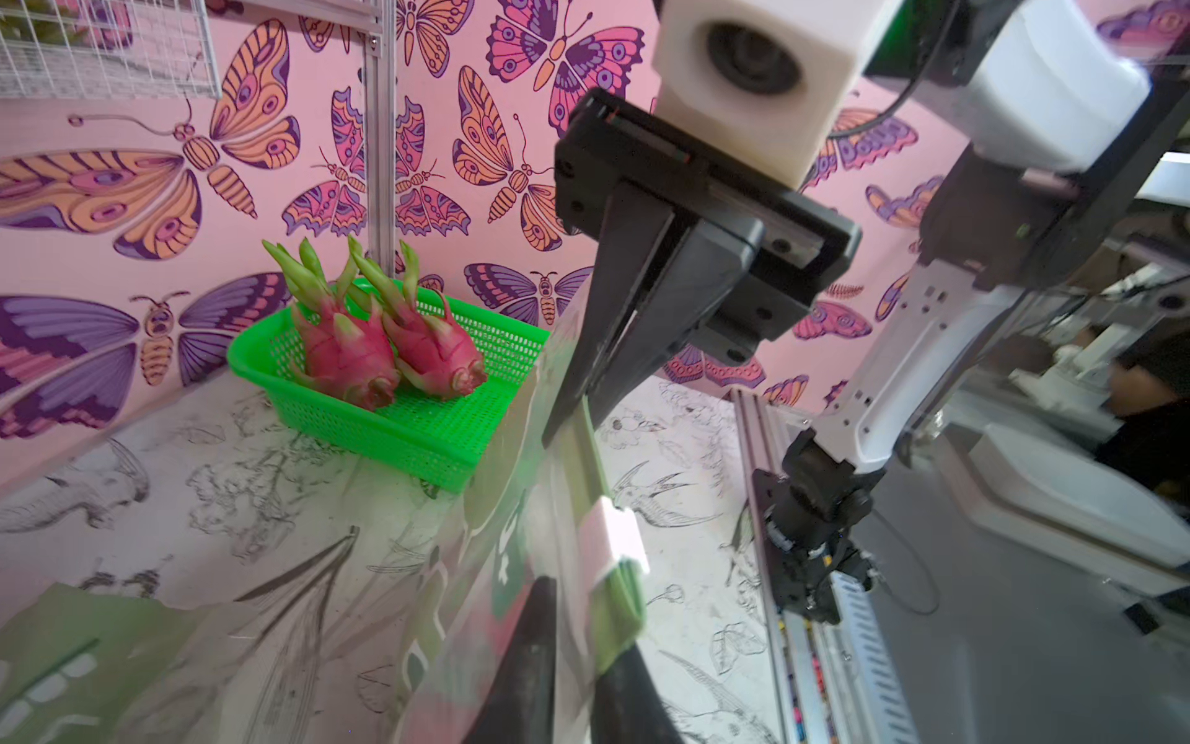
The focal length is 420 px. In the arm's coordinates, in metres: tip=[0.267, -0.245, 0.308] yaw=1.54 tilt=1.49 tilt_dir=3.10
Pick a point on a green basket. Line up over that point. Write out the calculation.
Green basket: pixel (411, 438)
Where the gripper would land: (576, 599)
Offset right in the picture ≈ -0.122 m
Offset up in the picture ≈ 0.251 m
Picture right, in the arm's axes = (cos(yaw), sin(yaw)) = (cos(1.54), sin(1.54)) = (0.031, 1.000)
Picture up, in the arm's axes = (-sin(yaw), cos(yaw)) = (-1.000, 0.031)
Move = offset right · picture right + offset up · picture up = -0.122 · (0.031, 1.000) + 0.251 · (-1.000, 0.031) = (-0.255, -0.114) m
Goal = tip + move = (0.267, -0.245) + (-0.255, -0.114) = (0.012, -0.359) m
Distance to move = √((-0.255)² + (-0.114)²) = 0.279 m
Lined up before the move (within 0.02 m)? 0.279 ≥ 0.02, so no
